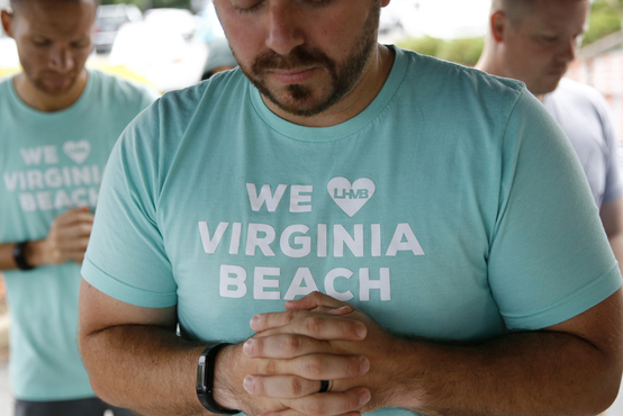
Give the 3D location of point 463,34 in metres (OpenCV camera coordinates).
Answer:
(3.71, -4.23, 15.96)

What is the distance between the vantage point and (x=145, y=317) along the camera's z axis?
57.0 inches

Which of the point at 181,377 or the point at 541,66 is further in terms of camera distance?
the point at 541,66

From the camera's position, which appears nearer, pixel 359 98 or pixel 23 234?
pixel 359 98

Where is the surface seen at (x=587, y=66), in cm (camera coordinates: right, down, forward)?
(405, -207, 967)

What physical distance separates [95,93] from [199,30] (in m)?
12.7

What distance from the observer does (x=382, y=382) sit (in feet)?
4.06

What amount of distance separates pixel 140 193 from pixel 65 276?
49.5 inches

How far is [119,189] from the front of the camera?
144cm

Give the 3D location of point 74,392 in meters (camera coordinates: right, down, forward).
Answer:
(-0.90, 0.70, 2.47)

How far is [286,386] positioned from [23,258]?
1609 millimetres

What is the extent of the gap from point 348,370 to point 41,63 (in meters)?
1.87

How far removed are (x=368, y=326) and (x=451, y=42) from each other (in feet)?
39.6

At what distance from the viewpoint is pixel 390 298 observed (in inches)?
51.5

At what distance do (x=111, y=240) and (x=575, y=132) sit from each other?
1.82 metres

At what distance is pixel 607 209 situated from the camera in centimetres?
258

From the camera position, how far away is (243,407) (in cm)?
130

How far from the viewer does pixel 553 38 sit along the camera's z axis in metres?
2.57

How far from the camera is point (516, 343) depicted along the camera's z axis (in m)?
1.31

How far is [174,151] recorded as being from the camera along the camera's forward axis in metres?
1.43
